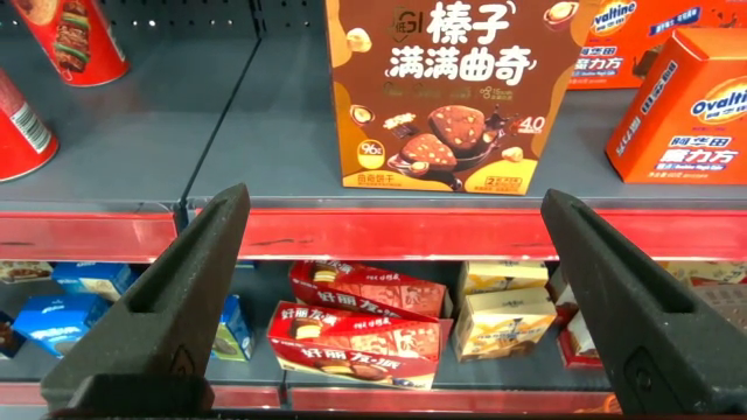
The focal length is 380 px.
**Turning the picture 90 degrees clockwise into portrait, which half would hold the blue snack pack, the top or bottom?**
top

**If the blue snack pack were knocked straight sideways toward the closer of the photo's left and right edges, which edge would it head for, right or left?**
left

